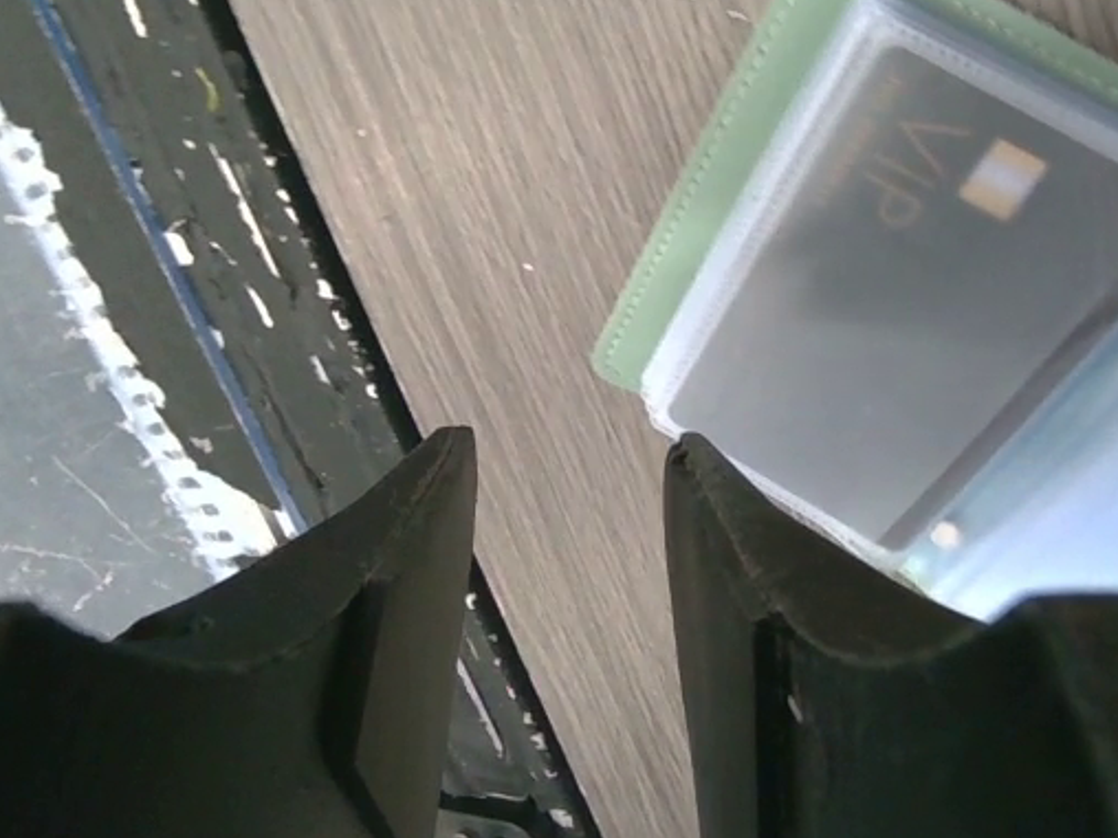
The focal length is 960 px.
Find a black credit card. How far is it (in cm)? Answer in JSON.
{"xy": [967, 247], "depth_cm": 15.2}
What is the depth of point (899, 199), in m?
0.153
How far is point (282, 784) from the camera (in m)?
0.057
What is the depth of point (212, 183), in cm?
26.5
